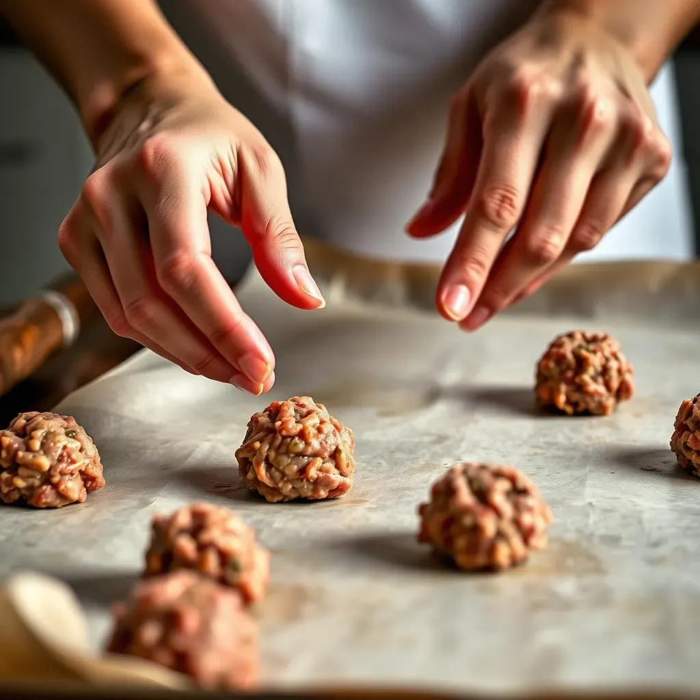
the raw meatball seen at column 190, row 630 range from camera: 37 centimetres
